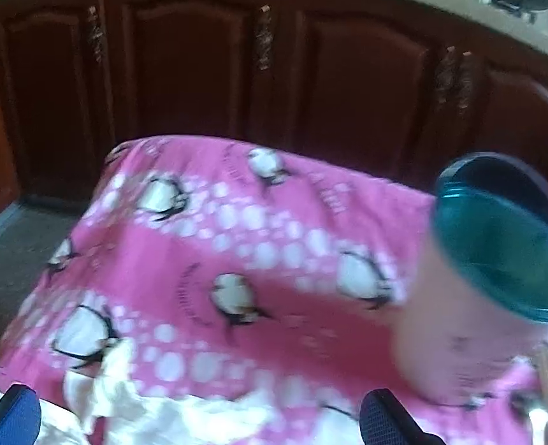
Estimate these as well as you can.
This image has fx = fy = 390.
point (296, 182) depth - 384 mm
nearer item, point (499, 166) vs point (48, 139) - Point (499, 166)
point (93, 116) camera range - 959 mm
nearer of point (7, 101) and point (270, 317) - Point (270, 317)
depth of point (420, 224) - 371 mm
